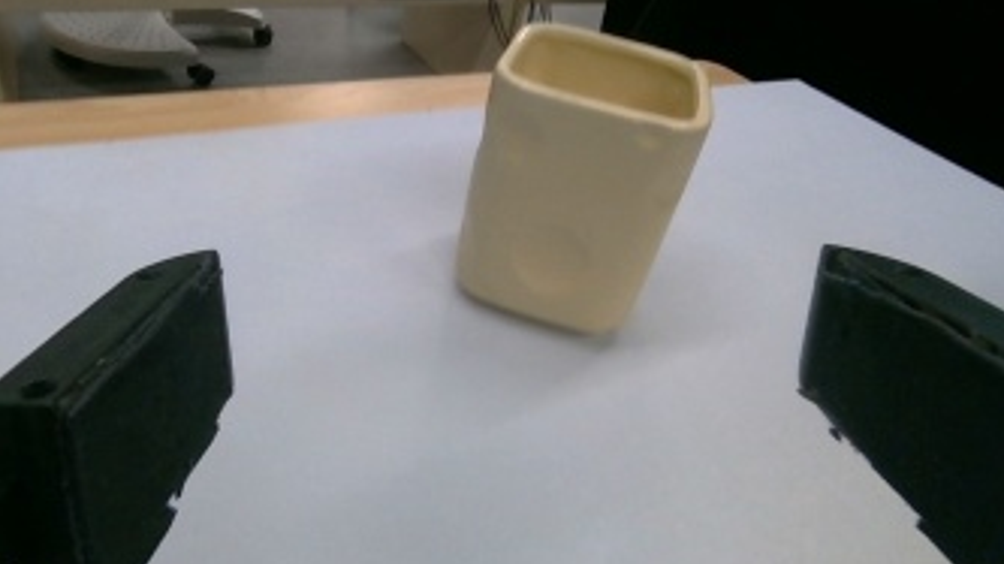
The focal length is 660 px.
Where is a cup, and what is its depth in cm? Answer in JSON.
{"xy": [580, 200], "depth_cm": 25.0}
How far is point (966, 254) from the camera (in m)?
0.41
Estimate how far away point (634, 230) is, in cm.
25.3
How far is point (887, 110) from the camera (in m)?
1.25
